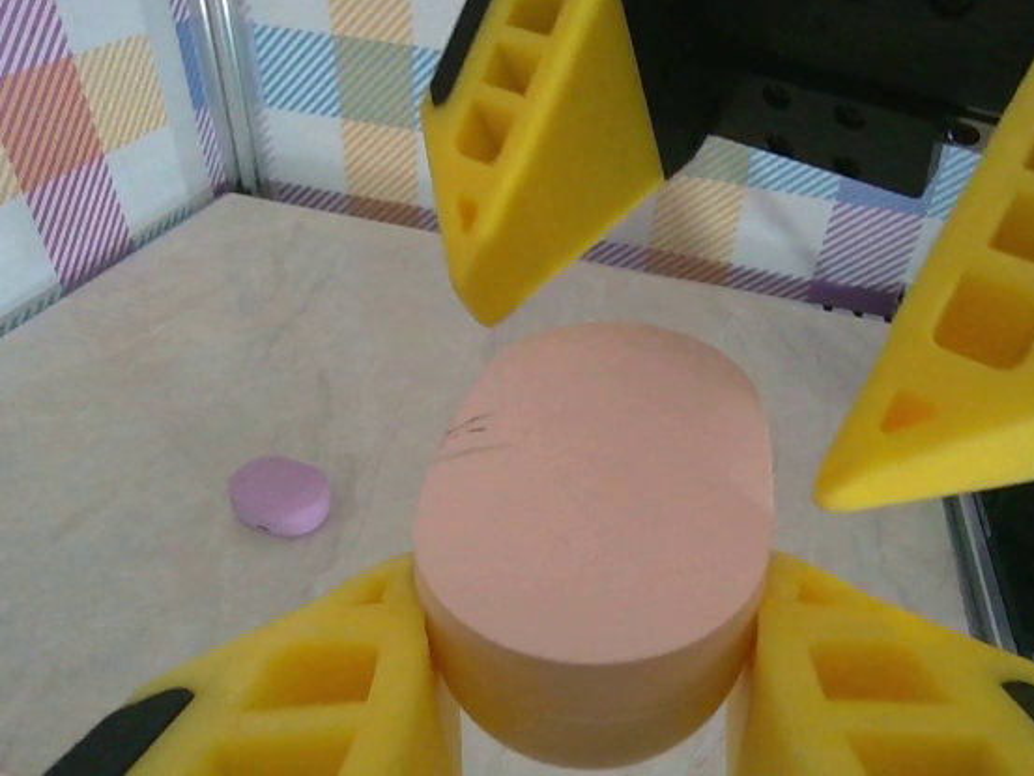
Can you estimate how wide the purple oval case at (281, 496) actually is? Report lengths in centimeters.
Roughly 4.2 centimetres.
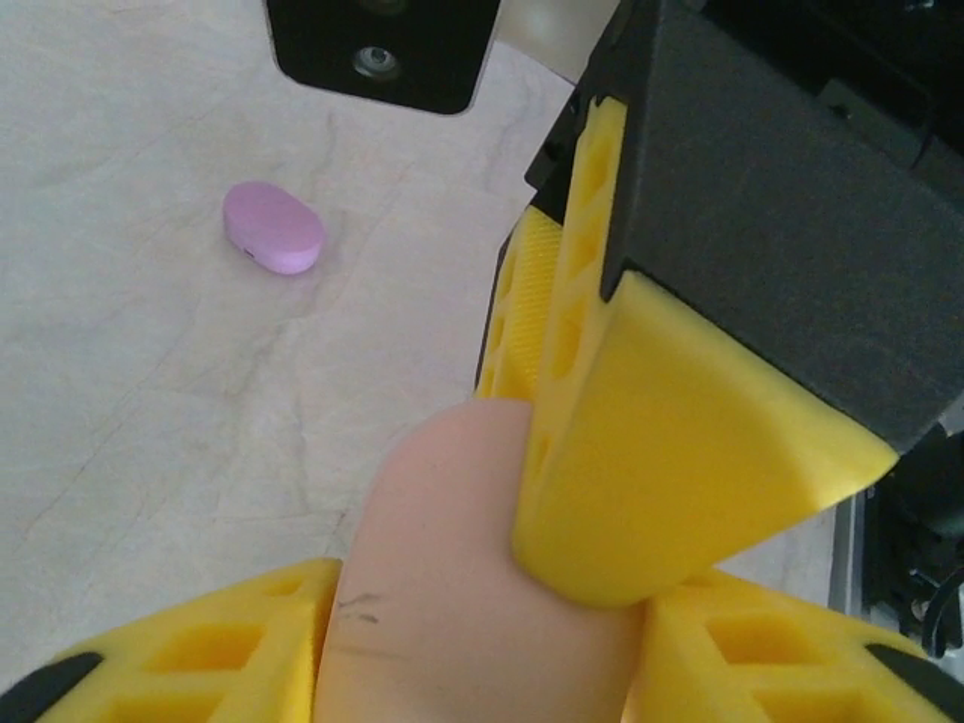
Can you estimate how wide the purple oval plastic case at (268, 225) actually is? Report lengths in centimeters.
Roughly 4.2 centimetres.
